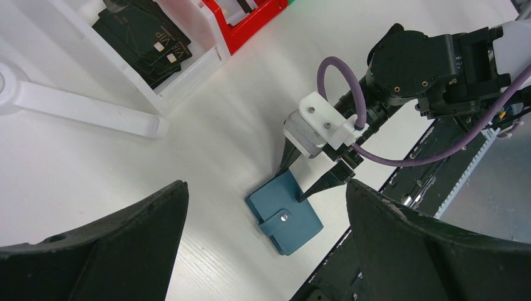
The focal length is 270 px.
1. left or right for the card holder at pixel column 290, row 224
right
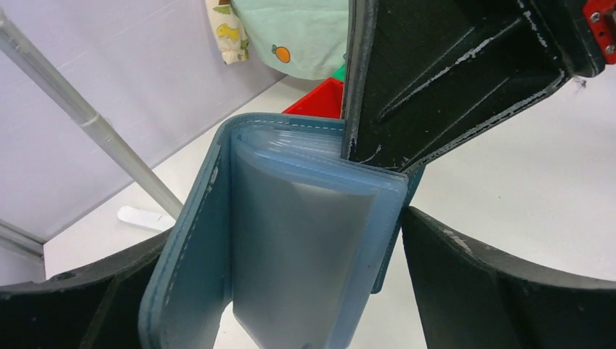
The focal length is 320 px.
2. left or right for the card holder at pixel column 277, row 245
left
